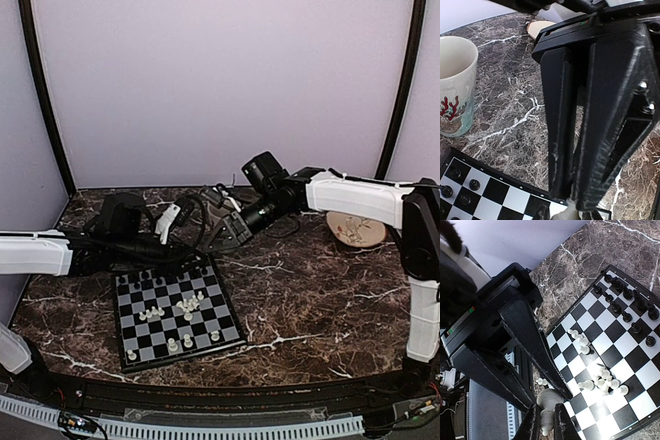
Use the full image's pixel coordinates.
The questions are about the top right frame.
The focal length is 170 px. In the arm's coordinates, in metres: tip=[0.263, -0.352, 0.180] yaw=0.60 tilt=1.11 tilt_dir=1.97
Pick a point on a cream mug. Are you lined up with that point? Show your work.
Cream mug: pixel (445, 84)
Going straight down, the gripper lands at: (566, 211)
Error right in the image ~ -0.121 m
Error up in the image ~ 0.110 m
Image right, in the arm's axes = (cos(yaw), sin(yaw)) = (cos(0.60), sin(0.60)) = (0.825, 0.565)
Image up, in the arm's axes = (-sin(yaw), cos(yaw)) = (-0.565, 0.825)
Move = error right * image right + error up * image up = -0.121 * (0.825, 0.565) + 0.110 * (-0.565, 0.825) = (-0.162, 0.022) m
Goal = tip + move = (0.263, -0.352) + (-0.162, 0.022) = (0.101, -0.330) m
Length of the move = sqrt((-0.162)**2 + 0.022**2) = 0.163 m
Lined up (within 0.02 m)? 0.163 >= 0.02, so no
